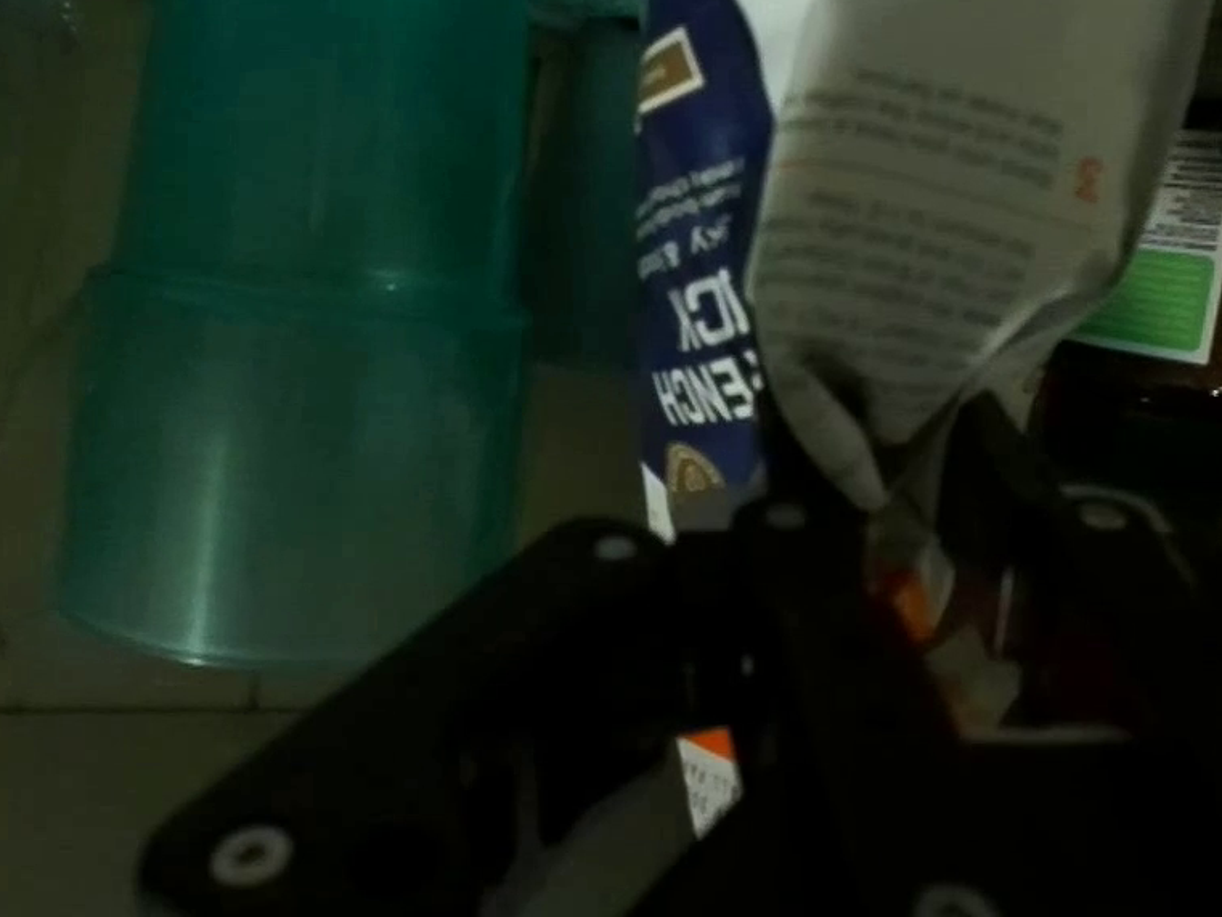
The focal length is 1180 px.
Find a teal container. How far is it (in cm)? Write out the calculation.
Location: (325, 156)
Edges: (151, 41), (526, 86)
Apparent span = √((526 − 151)² + (86 − 41)²) = 378 px
Physical span ≈ 7.1 cm
Distance from the camera = focal length × physical span / apparent span = 1180 × 7.1 / 378 = 22.2 cm
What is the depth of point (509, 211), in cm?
24.9
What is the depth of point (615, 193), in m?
0.336
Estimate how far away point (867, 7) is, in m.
0.130
